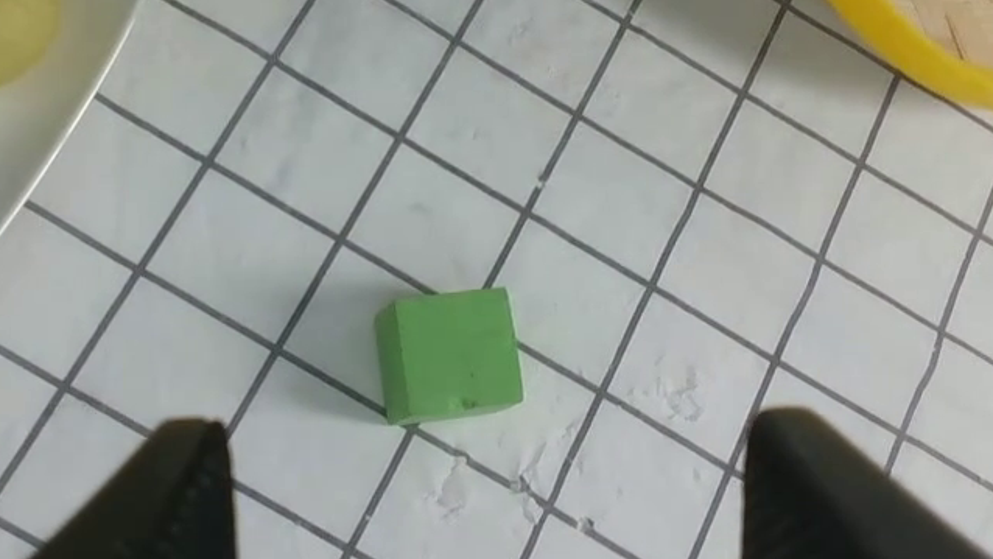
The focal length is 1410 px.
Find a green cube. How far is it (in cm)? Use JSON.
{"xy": [450, 354], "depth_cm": 40.5}
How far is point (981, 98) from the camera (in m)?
0.474
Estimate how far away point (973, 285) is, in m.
0.493
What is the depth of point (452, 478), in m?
0.431
